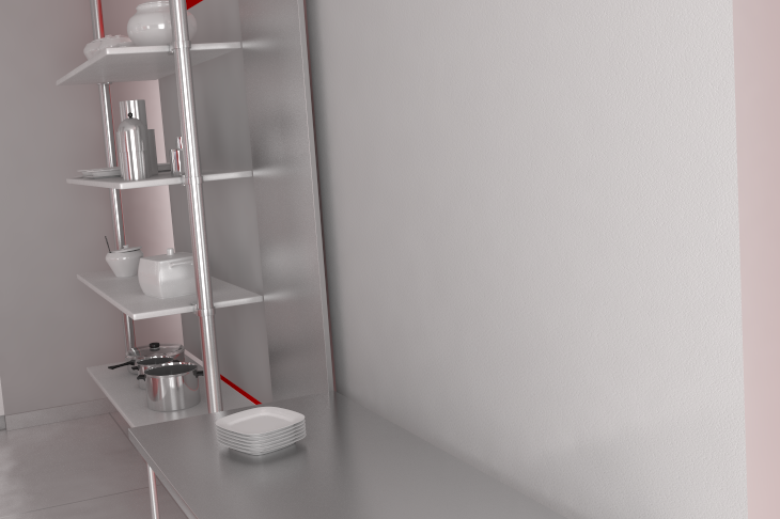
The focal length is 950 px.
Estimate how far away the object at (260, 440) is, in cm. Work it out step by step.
Edge pixels: (217, 438), (306, 436)
True size ≈ 25.4 cm
Apparent size = sqrt((306 - 217)^2 + (438 - 436)^2) = 89 px
Depth = focal length * true size / apparent size = 950 * 25.4 / 89 = 271.1 cm
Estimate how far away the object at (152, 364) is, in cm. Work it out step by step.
Edge pixels: (138, 384), (182, 354)
True size ≈ 25.4 cm
Apparent size = sqrt((182 - 138)^2 + (384 - 354)^2) = 53 px
Depth = focal length * true size / apparent size = 950 * 25.4 / 53 = 455.3 cm
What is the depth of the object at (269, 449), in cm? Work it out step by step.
Edge pixels: (219, 443), (306, 437)
True size ≈ 25.2 cm
Apparent size = sqrt((306 - 219)^2 + (443 - 437)^2) = 87 px
Depth = focal length * true size / apparent size = 950 * 25.2 / 87 = 275.2 cm
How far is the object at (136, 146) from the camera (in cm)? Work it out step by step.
Edge pixels: (129, 112), (136, 181)
True size ≈ 28.5 cm
Apparent size = sqrt((136 - 129)^2 + (181 - 112)^2) = 69 px
Depth = focal length * true size / apparent size = 950 * 28.5 / 69 = 392.4 cm
